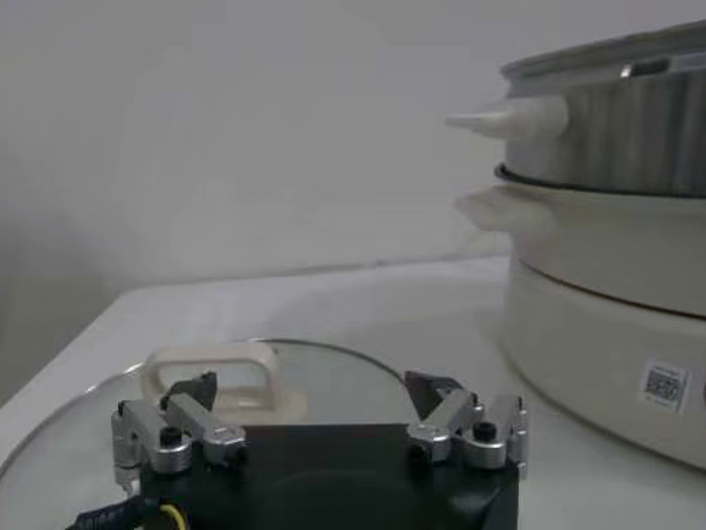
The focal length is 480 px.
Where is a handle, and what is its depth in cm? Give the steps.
Pixel: (519, 118)
Edge pixels: (506, 100), (508, 140)
Span in pixels = sqrt((508 - 506)**2 + (140 - 100)**2) = 40 px
Physical span ~ 2.4 cm
Depth = focal length * physical span / span in pixels = 480 * 2.4 / 40 = 28.8 cm
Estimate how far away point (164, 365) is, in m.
0.290
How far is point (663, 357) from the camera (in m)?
0.238
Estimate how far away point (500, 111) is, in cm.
27.6
